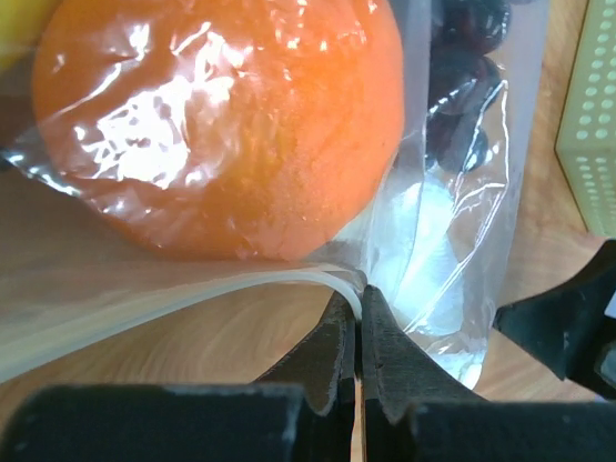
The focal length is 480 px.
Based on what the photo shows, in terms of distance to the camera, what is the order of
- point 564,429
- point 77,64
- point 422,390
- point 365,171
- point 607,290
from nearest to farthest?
point 564,429 → point 422,390 → point 77,64 → point 365,171 → point 607,290

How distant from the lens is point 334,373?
0.082 meters

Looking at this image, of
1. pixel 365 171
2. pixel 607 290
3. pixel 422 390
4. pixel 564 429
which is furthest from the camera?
pixel 607 290

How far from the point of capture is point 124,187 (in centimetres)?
11.2

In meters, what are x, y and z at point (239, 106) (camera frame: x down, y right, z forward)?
(-0.030, -0.016, 0.117)

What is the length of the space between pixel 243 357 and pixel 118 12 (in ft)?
0.364

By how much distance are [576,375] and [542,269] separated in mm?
140

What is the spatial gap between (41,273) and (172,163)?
0.042 meters

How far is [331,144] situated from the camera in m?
0.130

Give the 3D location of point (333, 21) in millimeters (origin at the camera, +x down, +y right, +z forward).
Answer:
(-54, 7, 124)

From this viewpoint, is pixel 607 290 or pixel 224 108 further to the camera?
pixel 607 290

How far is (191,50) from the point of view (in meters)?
0.110

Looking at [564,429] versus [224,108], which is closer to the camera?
[564,429]

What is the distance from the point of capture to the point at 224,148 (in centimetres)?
11.8

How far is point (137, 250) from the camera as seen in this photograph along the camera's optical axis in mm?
134

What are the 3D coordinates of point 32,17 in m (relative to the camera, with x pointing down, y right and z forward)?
(-0.044, -0.056, 0.106)

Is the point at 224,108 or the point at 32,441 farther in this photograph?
the point at 224,108

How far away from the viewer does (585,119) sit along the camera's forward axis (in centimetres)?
39.0

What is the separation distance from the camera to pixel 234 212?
4.89 inches

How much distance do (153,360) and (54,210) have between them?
0.050m

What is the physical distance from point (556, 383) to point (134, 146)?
0.503 m

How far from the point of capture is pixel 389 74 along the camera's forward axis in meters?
0.138
